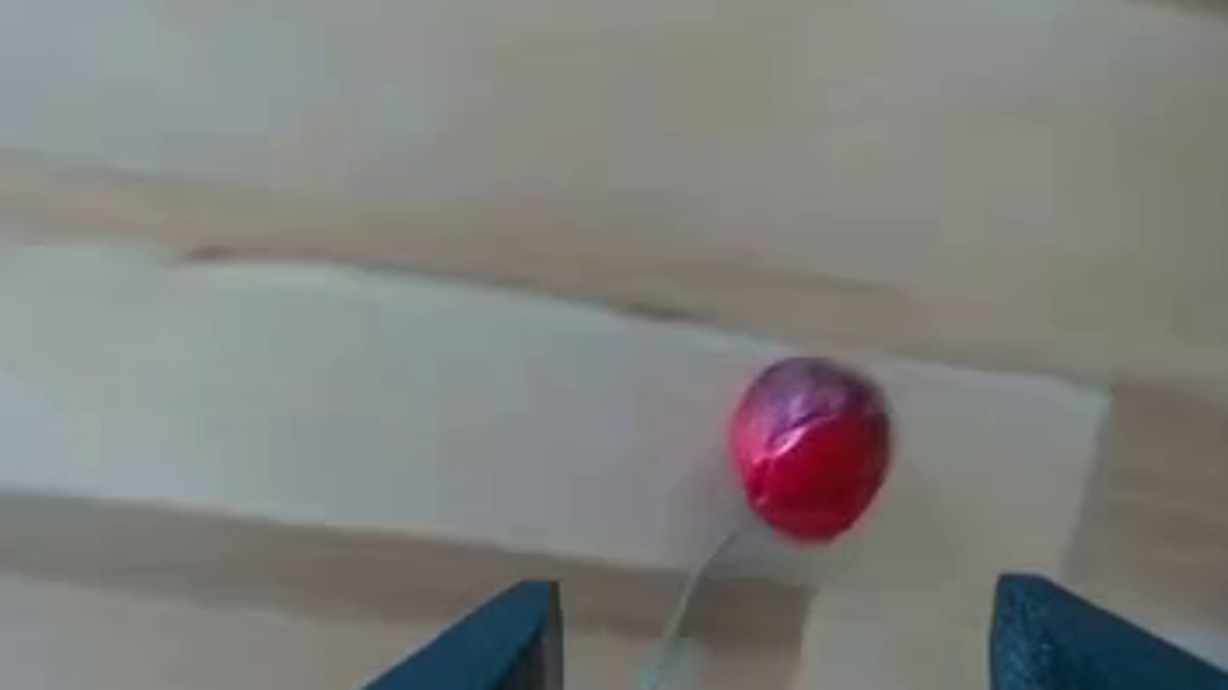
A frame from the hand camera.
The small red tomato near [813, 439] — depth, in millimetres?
155 millimetres
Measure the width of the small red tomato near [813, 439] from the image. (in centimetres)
2.2 centimetres
